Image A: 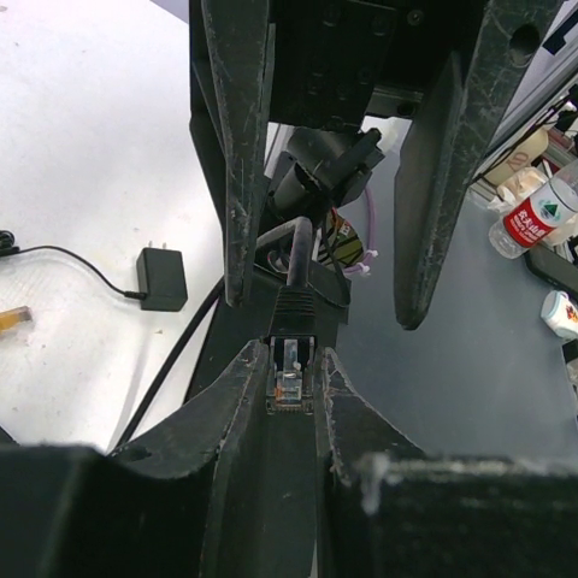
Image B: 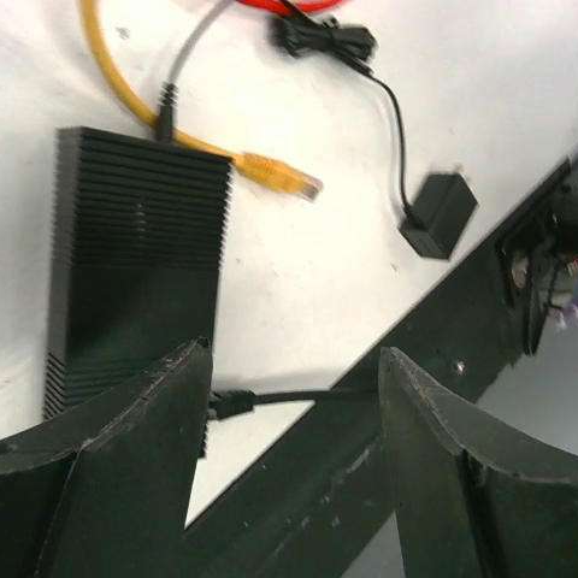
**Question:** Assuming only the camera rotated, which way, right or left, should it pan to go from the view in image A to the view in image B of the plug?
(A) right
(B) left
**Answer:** B

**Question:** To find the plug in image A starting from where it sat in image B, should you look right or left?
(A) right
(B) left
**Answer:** B

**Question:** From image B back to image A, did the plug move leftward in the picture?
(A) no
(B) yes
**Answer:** B

